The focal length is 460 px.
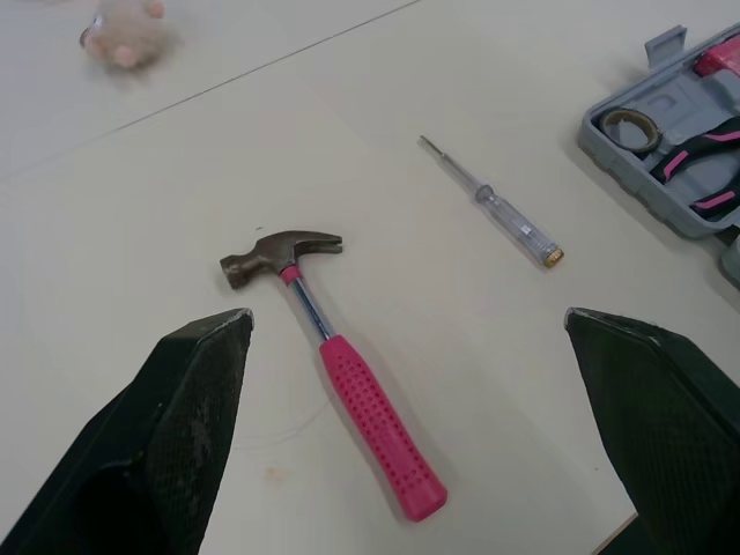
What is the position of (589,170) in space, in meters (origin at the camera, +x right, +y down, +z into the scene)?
(0.156, -0.077, 0.324)

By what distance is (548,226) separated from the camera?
0.31 metres

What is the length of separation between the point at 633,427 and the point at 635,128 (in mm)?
311

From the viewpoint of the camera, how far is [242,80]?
37.0 centimetres

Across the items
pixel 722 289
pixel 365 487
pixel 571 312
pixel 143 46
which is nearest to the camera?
pixel 571 312

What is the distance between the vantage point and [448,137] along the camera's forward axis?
1.117 ft

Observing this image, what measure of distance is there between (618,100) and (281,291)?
0.28 m

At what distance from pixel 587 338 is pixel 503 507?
179 millimetres

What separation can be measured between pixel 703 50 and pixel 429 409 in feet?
1.16

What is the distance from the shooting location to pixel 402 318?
0.920ft

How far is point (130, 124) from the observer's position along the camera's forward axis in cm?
35.0

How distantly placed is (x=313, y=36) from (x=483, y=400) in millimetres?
330

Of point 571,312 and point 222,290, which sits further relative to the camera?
point 222,290

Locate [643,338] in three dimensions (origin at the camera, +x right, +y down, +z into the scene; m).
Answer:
(0.046, 0.010, 0.076)

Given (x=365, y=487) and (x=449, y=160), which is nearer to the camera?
(x=365, y=487)

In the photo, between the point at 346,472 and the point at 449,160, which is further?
the point at 449,160

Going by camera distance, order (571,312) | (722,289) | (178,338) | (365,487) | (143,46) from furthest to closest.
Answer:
(143,46) → (722,289) → (365,487) → (571,312) → (178,338)

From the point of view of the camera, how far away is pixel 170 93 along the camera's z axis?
363 mm

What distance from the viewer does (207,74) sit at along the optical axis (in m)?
0.37

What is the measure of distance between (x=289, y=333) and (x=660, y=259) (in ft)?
0.80

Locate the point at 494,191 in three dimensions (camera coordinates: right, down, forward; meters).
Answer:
(0.086, -0.061, 0.319)

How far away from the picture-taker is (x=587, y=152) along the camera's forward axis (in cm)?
33.1

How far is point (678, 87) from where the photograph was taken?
1.121 feet
